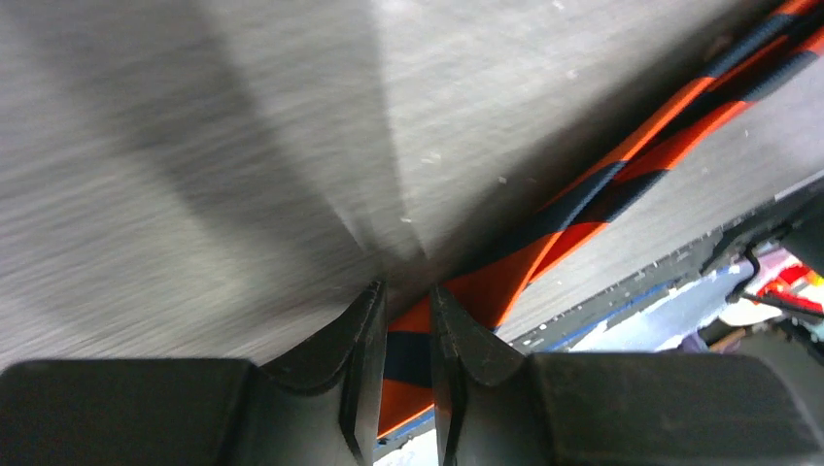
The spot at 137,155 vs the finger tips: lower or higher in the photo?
higher
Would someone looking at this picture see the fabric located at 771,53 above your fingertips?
yes
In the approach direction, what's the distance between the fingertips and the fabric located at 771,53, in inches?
2.1 inches
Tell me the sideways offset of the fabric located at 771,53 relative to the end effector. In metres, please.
right 0.122 metres
